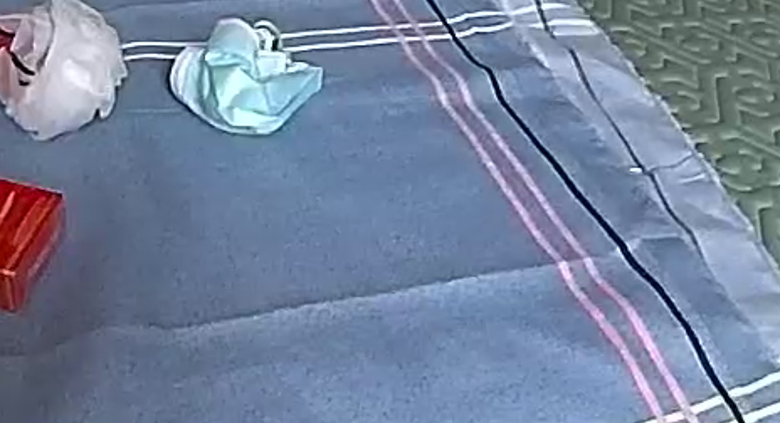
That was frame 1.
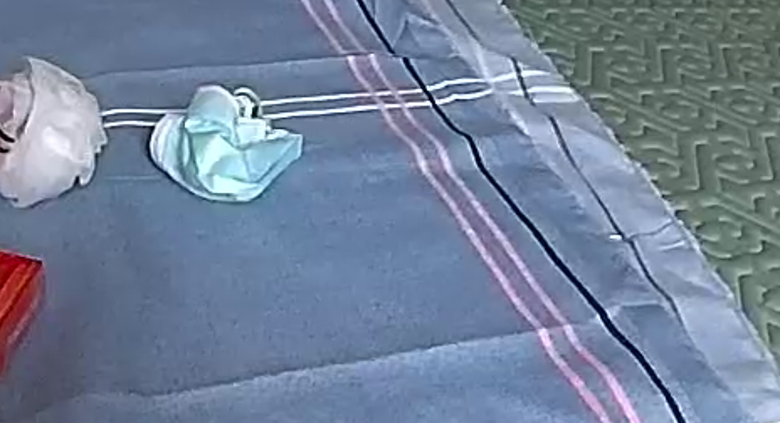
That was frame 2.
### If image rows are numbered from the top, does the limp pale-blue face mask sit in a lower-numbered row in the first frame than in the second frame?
yes

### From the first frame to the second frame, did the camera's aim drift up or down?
up

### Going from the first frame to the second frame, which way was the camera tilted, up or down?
up

